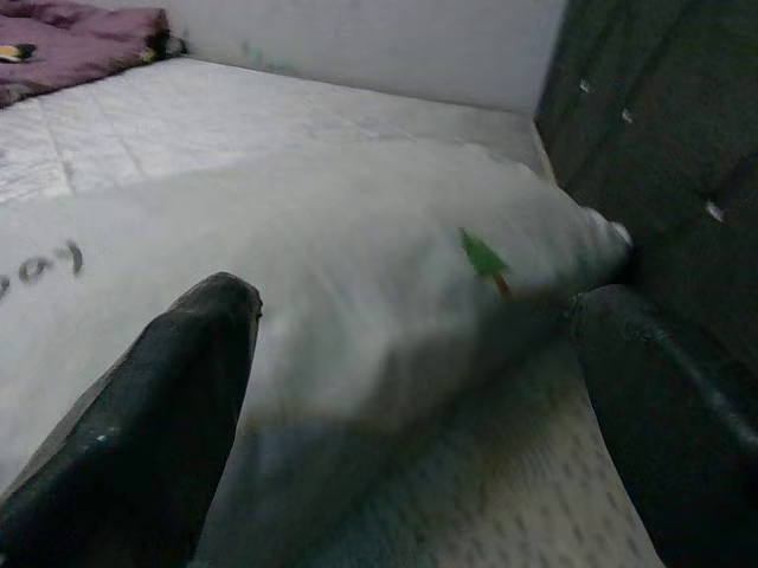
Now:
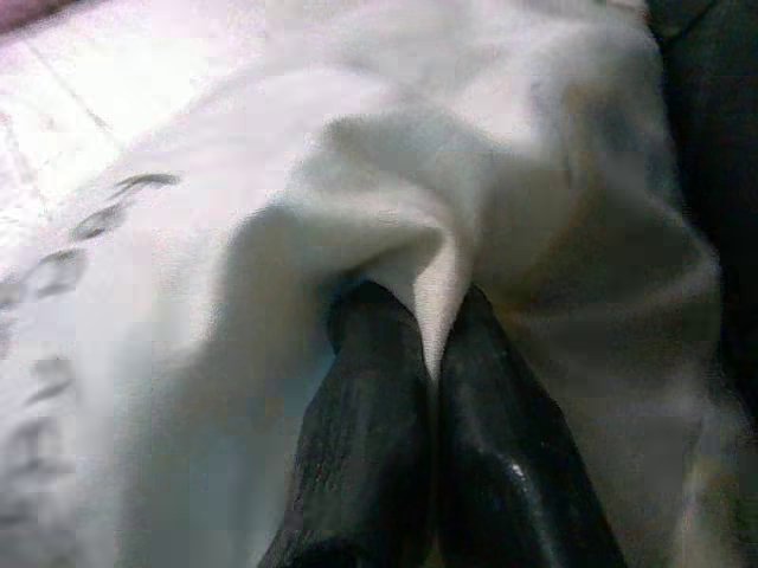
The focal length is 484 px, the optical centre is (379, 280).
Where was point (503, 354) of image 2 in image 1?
on the gripper
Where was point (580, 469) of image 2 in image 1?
on the gripper
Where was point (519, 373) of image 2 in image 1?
on the gripper
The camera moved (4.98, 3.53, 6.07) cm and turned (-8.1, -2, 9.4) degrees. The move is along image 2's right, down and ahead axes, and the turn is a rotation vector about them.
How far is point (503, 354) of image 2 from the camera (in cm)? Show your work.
Same point in image 1: it moves with the camera, so can't triangulate
Depth by eye ~ 6.8 cm
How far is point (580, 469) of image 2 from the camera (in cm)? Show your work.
Same point in image 1: it moves with the camera, so can't triangulate
Depth by eye ~ 5.8 cm
